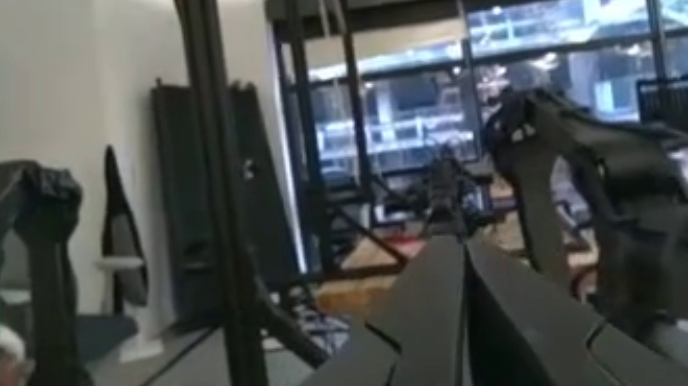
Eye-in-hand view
From the lens, the spot at (28, 142) is about 4361 mm away.
From the lens, the spot at (647, 278) is about 501 mm away.
From the lens, the spot at (7, 15) is about 4294 mm away.
From the lens, the spot at (664, 282) is about 479 mm away.
